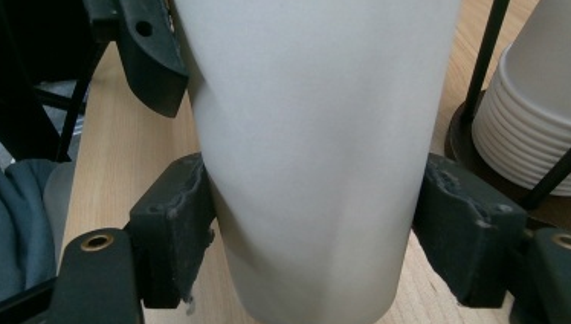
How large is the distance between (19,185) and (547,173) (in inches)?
13.79

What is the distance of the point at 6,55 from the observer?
1.056ft

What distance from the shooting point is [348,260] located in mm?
80

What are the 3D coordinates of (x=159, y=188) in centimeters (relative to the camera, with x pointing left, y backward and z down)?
(2.9, -7.6, 0.6)

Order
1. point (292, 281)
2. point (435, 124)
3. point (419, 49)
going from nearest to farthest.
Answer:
point (419, 49) → point (292, 281) → point (435, 124)

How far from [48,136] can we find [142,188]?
0.244 metres

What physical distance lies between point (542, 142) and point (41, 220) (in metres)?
0.309

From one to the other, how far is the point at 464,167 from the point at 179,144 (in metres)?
0.196

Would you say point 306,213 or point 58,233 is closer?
point 306,213

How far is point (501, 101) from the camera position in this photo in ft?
0.544

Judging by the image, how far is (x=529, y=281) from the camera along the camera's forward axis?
63 millimetres

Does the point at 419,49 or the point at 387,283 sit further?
the point at 387,283

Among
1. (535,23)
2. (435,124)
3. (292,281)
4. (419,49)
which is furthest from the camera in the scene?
(435,124)

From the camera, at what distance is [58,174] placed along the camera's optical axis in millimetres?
291

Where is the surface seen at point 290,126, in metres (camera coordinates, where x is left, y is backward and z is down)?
(-0.001, -0.064, -0.007)

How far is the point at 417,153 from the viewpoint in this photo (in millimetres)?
75

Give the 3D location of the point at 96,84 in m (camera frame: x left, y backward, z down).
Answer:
(0.183, -0.318, -0.075)

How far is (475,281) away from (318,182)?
0.040 m

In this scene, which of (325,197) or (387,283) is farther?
(387,283)

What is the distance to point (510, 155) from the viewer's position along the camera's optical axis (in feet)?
0.565

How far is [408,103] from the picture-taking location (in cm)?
6.5

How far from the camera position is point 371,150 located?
67 mm

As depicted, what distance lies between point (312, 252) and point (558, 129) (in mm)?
135
